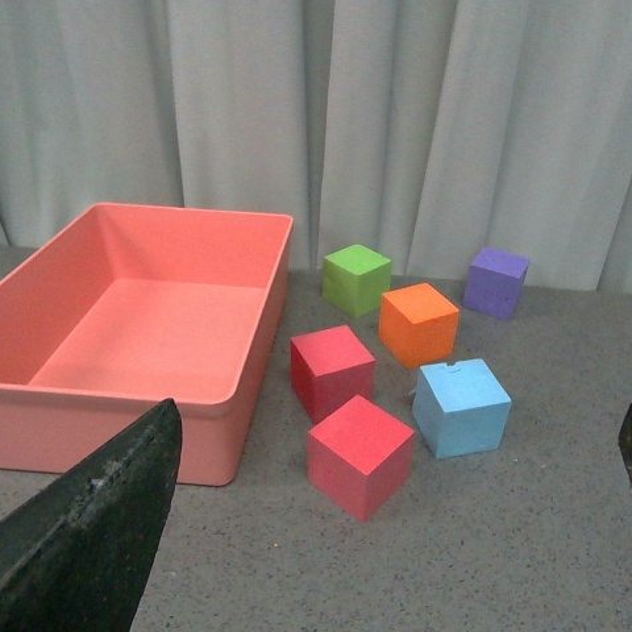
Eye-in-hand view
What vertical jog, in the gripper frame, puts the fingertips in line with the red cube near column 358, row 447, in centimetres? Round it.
21 centimetres down.

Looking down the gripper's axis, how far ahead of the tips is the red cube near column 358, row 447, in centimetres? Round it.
21 centimetres.

